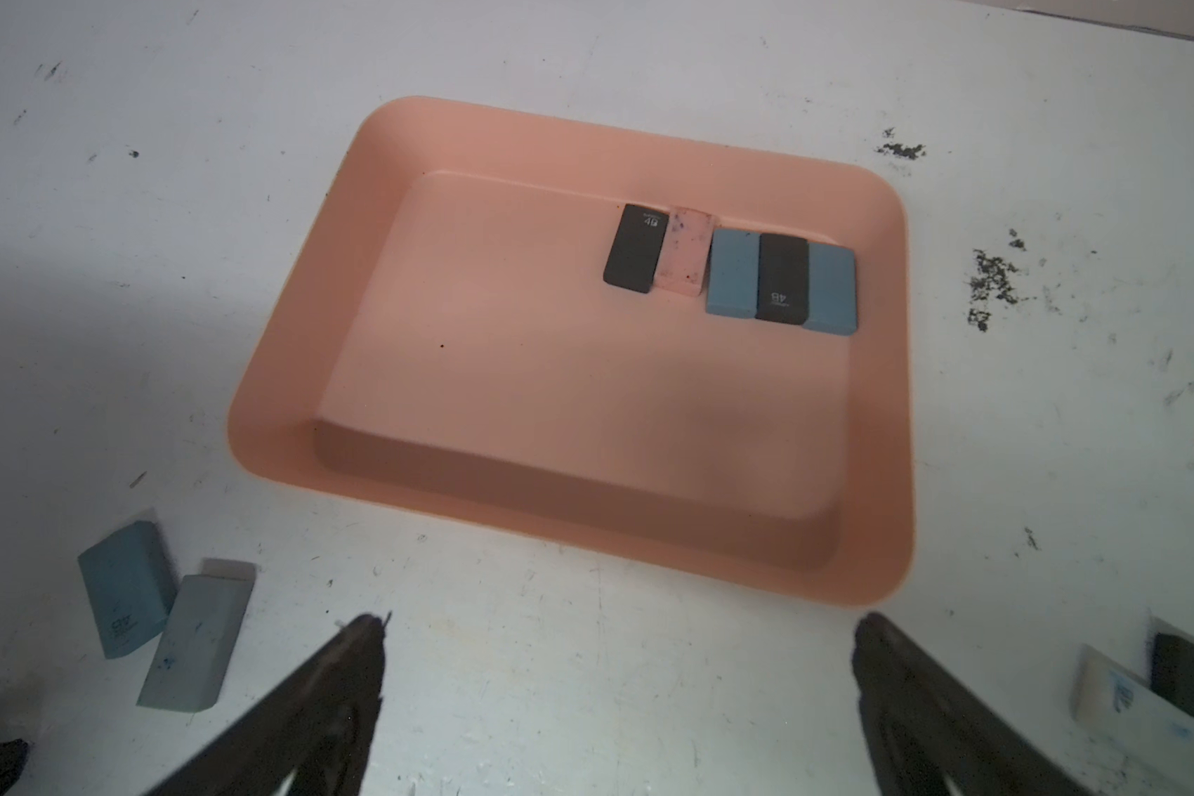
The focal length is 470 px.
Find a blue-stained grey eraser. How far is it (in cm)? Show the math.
Location: (125, 565)
Endpoints: (116, 532), (146, 641)
Span in pixels = sqrt((146 - 116)^2 + (641 - 532)^2) = 113 px
Real span: about 4.6 cm
Distance = focal length * real span / span in pixels = 470 * 4.6 / 113 = 19.1 cm
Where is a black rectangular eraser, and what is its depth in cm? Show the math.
Location: (631, 264)
Endpoints: (625, 288), (646, 207)
Span in pixels = sqrt((646 - 625)^2 + (288 - 207)^2) = 84 px
Real span: about 4.6 cm
Distance = focal length * real span / span in pixels = 470 * 4.6 / 84 = 25.7 cm
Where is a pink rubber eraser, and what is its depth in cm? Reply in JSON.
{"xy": [682, 264], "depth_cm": 24.6}
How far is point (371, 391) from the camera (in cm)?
23.3
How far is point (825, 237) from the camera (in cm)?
26.2
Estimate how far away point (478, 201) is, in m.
0.270
